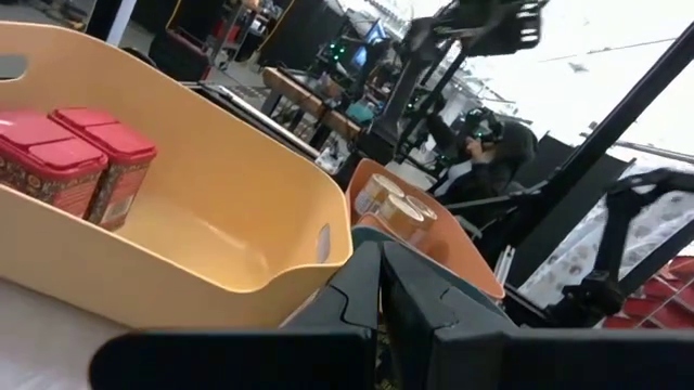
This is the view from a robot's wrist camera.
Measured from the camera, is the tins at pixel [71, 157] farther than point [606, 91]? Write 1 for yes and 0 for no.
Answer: 0
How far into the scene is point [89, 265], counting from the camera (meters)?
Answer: 0.212 meters
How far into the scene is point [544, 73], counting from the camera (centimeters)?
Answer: 360.4 centimeters
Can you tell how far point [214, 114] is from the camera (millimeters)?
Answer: 350 millimeters
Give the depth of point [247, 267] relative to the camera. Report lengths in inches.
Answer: 14.4 inches
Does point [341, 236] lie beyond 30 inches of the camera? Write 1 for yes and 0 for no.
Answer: 0
